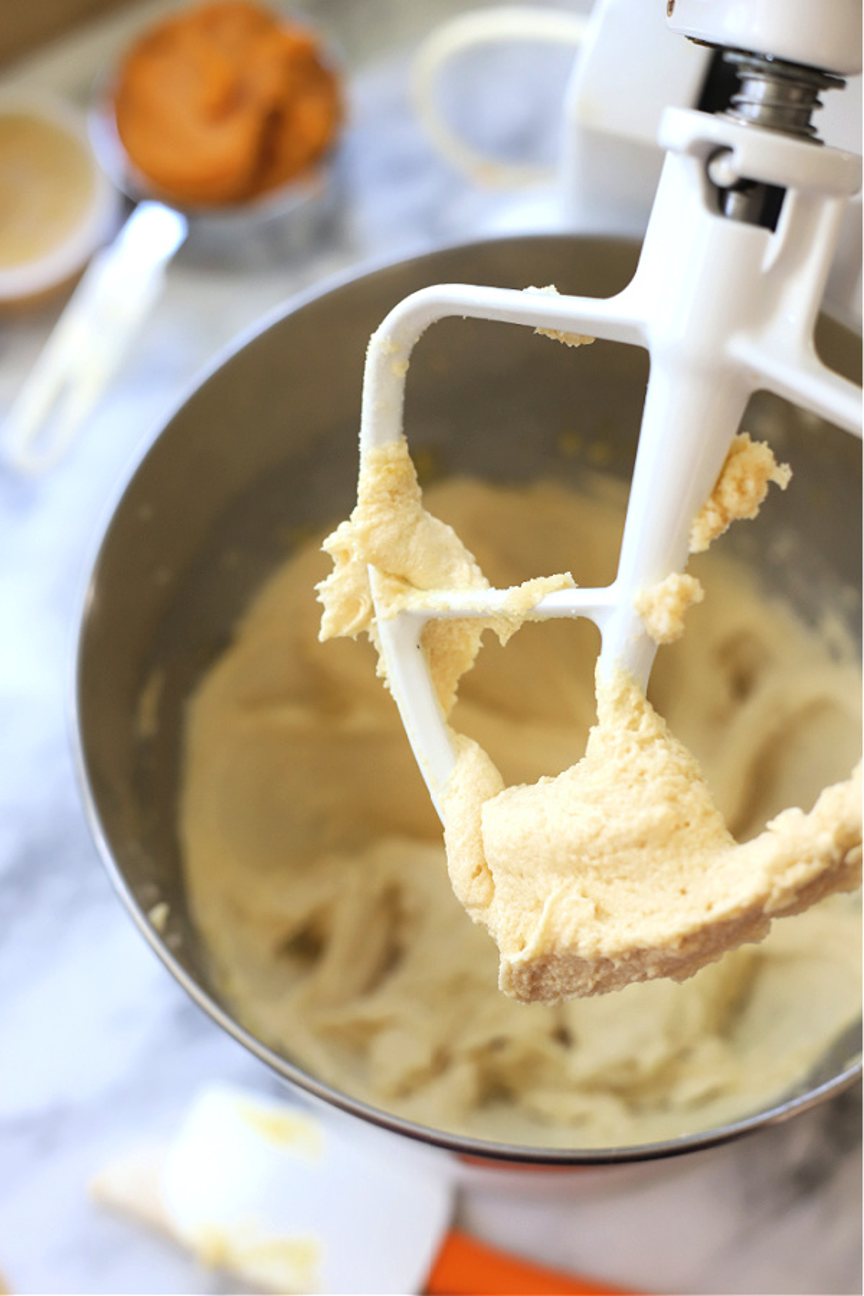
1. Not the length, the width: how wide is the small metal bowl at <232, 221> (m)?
0.085 m
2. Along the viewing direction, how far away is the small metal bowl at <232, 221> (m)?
0.560 m
